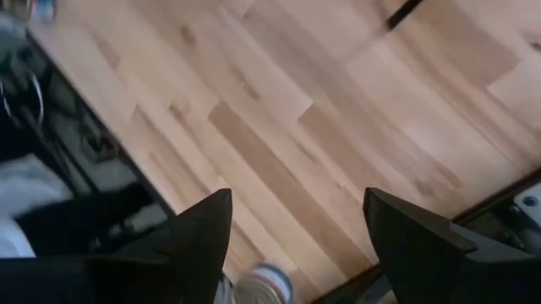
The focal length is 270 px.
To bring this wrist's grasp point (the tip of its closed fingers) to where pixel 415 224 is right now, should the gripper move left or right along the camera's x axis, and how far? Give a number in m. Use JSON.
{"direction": "right", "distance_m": 0.027}

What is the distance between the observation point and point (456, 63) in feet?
0.872

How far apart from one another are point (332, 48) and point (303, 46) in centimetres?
3.5

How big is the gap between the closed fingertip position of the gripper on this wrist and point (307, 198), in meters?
0.265

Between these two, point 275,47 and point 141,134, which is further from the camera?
point 141,134

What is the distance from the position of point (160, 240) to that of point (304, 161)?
0.301 meters

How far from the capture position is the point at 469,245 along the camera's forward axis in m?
0.061

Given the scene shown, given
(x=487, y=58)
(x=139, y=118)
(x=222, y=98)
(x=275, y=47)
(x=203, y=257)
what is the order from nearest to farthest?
(x=203, y=257)
(x=487, y=58)
(x=275, y=47)
(x=222, y=98)
(x=139, y=118)

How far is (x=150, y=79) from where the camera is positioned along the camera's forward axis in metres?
0.439

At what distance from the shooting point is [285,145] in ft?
1.197

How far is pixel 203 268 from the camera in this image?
0.245 feet

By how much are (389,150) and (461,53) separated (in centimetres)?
11.7

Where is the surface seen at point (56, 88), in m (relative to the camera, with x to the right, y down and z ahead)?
(-1.516, -0.439, 1.872)

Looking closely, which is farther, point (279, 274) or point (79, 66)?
point (79, 66)

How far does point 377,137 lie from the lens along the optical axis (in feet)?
1.026

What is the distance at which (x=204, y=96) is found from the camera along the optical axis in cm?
40.2

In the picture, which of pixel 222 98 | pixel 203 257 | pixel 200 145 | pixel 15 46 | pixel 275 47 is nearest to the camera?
pixel 203 257

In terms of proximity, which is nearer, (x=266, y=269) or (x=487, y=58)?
(x=487, y=58)

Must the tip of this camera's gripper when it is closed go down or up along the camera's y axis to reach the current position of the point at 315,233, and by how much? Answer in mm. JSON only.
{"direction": "down", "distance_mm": 93}

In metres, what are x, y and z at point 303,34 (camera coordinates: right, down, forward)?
(0.033, -0.139, 0.322)

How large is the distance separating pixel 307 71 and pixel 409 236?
0.282 m

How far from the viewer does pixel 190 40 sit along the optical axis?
391 millimetres

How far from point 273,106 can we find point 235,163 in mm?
105

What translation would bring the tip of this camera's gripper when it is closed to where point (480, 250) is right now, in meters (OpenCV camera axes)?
(0.034, 0.003, -0.050)

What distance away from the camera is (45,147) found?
2028 mm

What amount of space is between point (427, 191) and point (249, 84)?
0.824ft

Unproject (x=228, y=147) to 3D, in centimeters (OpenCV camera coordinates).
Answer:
(-6.9, -0.7, 40.4)
